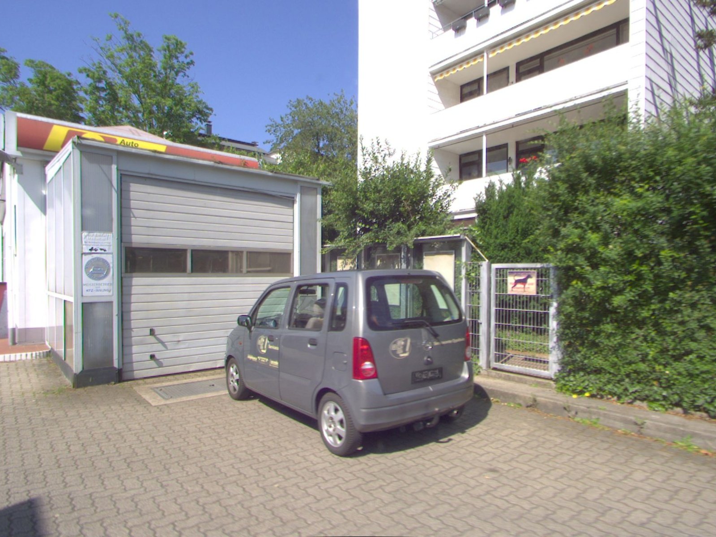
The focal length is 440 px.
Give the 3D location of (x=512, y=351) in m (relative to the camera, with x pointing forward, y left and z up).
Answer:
(7.74, -2.73, -1.40)

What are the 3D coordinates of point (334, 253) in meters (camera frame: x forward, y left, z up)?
(9.10, 0.50, 0.30)

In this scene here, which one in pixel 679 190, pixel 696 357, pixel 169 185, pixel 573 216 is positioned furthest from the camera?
pixel 169 185

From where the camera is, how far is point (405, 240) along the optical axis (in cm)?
681

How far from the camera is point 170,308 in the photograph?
277 inches

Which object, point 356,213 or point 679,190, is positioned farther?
point 356,213

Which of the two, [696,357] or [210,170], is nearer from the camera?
[696,357]

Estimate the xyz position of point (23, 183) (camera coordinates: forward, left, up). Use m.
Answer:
(8.74, 6.62, 1.61)

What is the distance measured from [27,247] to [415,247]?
765 cm

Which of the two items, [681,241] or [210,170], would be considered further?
[210,170]

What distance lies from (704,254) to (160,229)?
22.9ft

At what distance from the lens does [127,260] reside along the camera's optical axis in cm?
667

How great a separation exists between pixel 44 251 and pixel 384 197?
276 inches

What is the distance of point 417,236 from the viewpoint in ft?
23.2

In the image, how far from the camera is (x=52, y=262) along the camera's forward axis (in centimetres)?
902

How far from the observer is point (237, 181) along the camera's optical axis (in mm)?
7725

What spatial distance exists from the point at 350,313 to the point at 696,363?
349 cm

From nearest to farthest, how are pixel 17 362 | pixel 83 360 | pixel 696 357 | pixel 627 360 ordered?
pixel 696 357, pixel 627 360, pixel 83 360, pixel 17 362

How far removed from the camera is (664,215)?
4274mm

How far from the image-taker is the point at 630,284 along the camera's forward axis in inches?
182

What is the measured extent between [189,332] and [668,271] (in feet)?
21.6

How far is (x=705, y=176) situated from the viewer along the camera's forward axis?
381 centimetres

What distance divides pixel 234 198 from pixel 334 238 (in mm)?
2561
